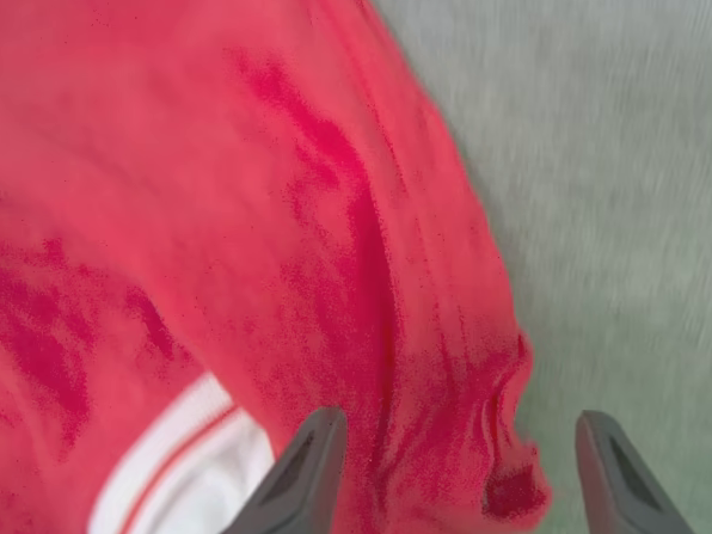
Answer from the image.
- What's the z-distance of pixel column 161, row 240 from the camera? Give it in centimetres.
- Roughly 17.0 cm from the viewpoint.
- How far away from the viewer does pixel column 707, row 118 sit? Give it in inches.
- Approximately 5.6 in.
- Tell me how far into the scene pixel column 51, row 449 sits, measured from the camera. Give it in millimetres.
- It's roughly 178 mm from the lens.
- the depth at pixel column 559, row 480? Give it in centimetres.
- About 13.3 cm from the camera.
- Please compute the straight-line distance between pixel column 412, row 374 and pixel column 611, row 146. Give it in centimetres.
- Close to 7.8 cm.
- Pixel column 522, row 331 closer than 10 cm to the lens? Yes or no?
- no
